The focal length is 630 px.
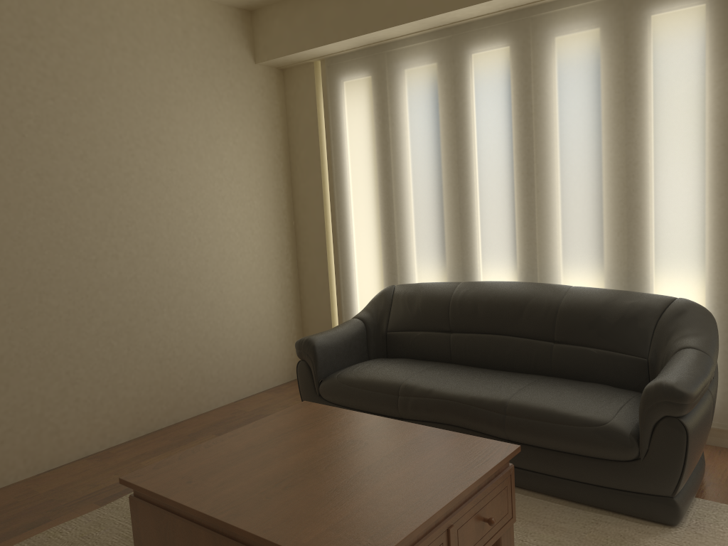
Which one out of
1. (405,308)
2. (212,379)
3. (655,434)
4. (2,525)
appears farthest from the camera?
(212,379)

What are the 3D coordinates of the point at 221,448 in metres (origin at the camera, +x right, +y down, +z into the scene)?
(-0.60, 0.75, 2.67)

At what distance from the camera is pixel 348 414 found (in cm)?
300

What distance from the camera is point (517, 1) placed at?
3734 mm

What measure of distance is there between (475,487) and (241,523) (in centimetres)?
81

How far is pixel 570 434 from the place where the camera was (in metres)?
2.92

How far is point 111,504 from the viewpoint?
10.8 feet

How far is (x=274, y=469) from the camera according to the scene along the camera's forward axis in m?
2.43

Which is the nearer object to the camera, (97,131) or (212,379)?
(97,131)

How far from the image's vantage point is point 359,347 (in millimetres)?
4241

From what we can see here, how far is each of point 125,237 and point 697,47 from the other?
11.6 feet

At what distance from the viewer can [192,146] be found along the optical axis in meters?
4.53

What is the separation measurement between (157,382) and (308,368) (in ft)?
3.74

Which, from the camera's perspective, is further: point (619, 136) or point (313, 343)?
point (313, 343)

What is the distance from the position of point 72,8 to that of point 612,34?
3.19m

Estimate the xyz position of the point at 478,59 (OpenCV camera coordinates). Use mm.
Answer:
(741, -1388, 4095)

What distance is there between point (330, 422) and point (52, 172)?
230 cm

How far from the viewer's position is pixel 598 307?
3.45 m

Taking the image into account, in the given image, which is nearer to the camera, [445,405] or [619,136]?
[445,405]

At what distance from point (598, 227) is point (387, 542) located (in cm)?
254

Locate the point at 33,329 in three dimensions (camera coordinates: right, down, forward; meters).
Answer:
(-1.94, 0.33, 3.69)

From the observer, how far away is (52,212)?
3757mm

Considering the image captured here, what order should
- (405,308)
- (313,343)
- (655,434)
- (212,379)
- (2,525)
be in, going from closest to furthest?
1. (655,434)
2. (2,525)
3. (313,343)
4. (405,308)
5. (212,379)
